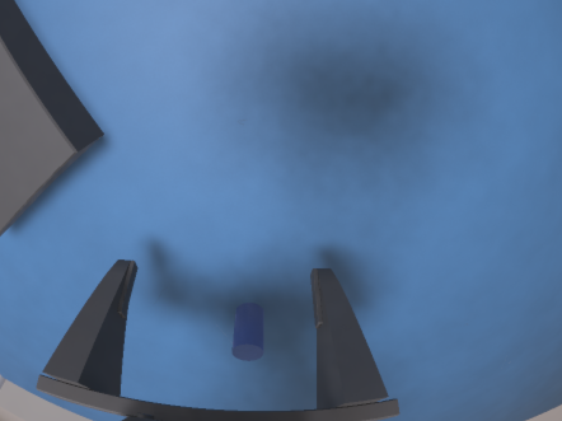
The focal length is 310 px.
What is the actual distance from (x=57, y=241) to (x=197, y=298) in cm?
8.5

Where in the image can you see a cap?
(248,332)

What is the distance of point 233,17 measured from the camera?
0.094m

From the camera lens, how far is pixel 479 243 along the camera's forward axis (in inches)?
6.07

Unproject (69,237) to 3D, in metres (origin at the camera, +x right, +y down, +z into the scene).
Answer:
(-0.111, 0.017, 0.137)

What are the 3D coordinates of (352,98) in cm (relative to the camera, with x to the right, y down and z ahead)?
(2.8, -4.2, 11.2)

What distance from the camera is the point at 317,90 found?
110mm

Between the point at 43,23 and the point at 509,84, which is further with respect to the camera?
the point at 509,84

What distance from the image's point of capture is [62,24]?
86 mm

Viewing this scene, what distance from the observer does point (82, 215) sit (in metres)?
0.131

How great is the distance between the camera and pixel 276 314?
16.9 centimetres

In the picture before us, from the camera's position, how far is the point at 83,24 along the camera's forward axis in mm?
88

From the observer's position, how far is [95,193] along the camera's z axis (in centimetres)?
12.5

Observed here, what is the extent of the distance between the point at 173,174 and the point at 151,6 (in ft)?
0.225

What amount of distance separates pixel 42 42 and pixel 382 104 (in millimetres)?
144

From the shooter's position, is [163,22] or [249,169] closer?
[163,22]
